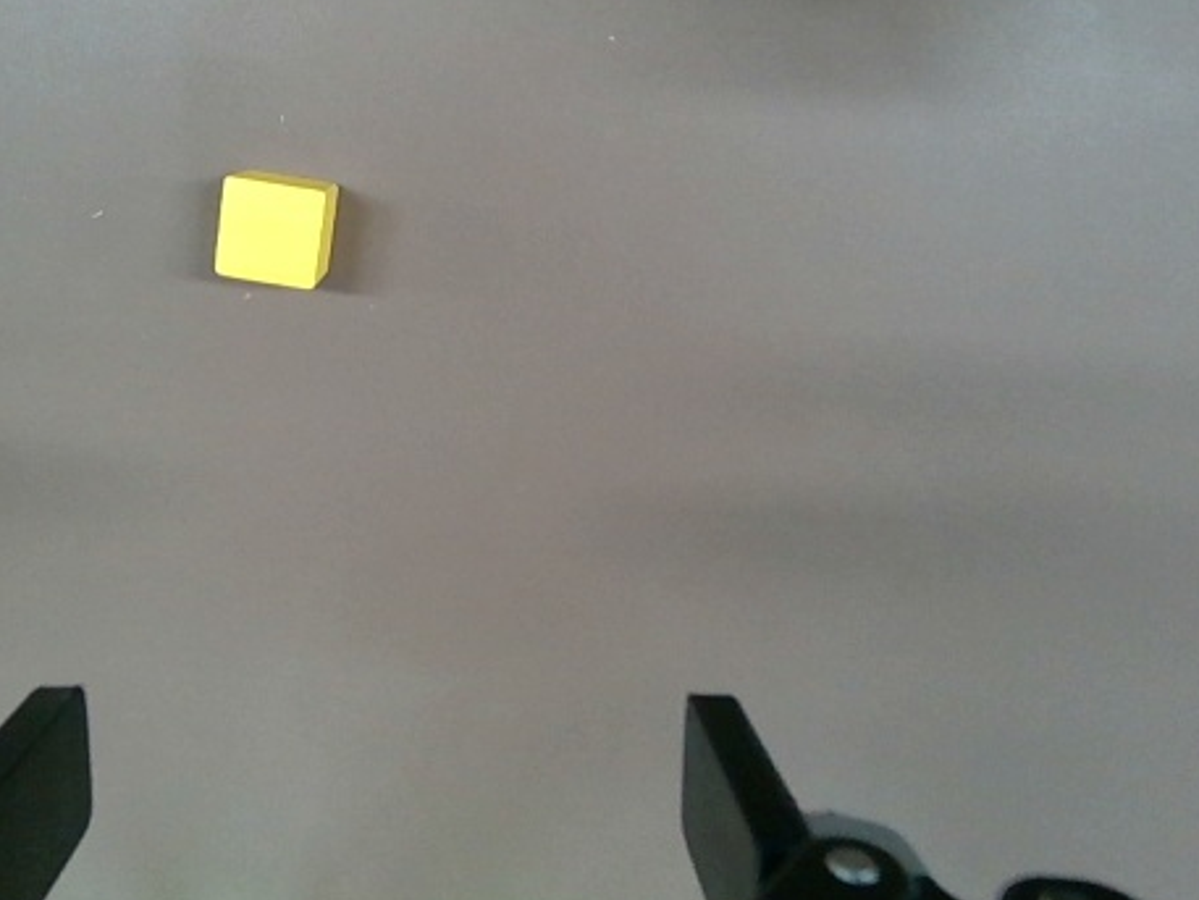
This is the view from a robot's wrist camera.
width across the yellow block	0.054 m
